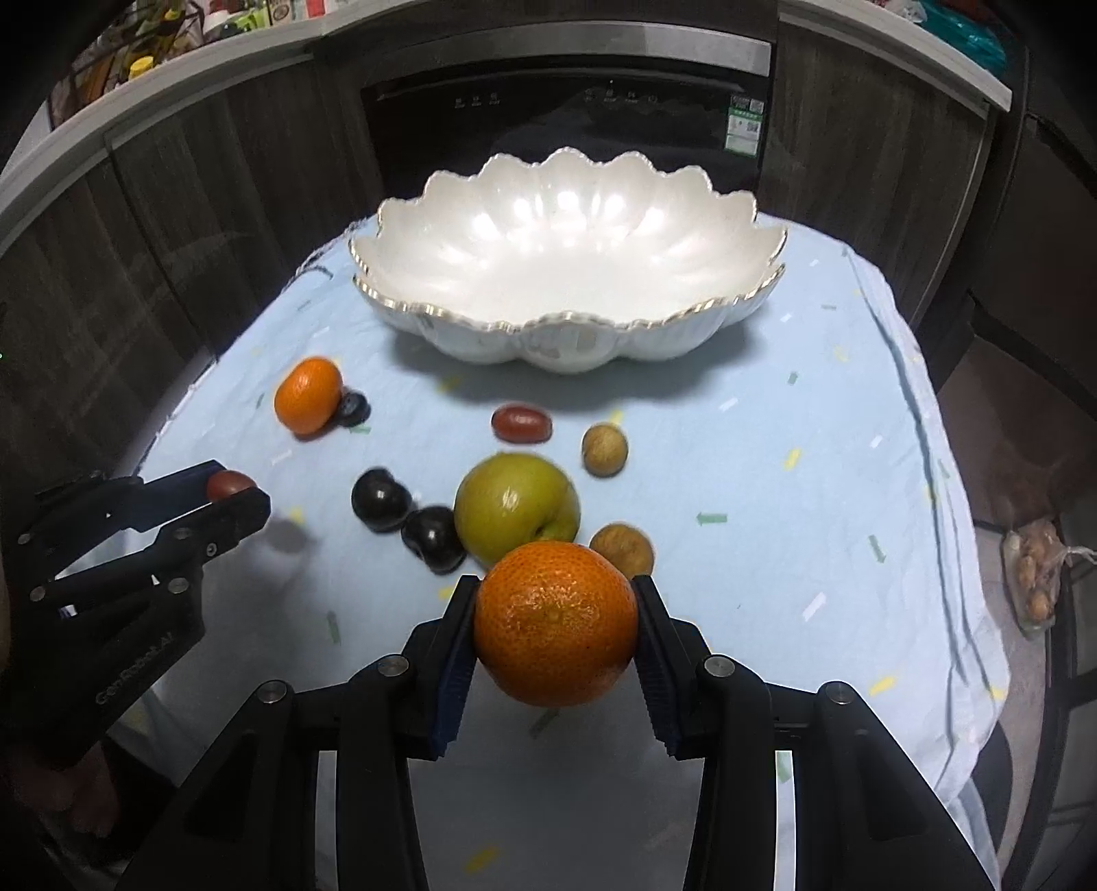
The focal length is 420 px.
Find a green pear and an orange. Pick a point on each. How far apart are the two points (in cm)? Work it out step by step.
Green pear: pixel (515, 499), depth ≈ 14.3 cm
Orange: pixel (554, 620), depth ≈ 8.9 cm
Gap across the image ≈ 2.7 cm
Depth gap = 14.3 - 8.9 = 5.4 cm
Total distance = √(gap across the image² + depth gap²) = √(2.7² + 5.4²) = 6.0 cm
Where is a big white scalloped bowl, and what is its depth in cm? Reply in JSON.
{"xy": [565, 264], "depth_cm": 29.3}
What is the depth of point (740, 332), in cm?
24.7
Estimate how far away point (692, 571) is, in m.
0.166
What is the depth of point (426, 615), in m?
0.162
